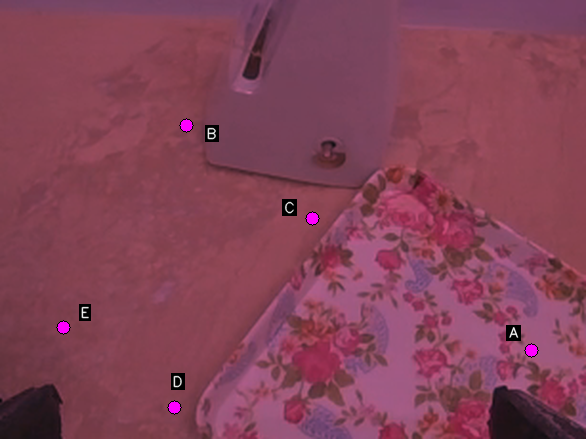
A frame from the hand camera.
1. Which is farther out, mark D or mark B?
Mark B.
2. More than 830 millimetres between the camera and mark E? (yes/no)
No.
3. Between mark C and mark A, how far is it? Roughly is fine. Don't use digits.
One hundred fifty-two millimetres.
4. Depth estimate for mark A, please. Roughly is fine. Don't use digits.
Four hundred twenty-five millimetres.
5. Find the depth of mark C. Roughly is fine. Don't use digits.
Four hundred fifty-six millimetres.
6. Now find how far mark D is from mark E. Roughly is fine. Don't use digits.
Seventy-six millimetres.
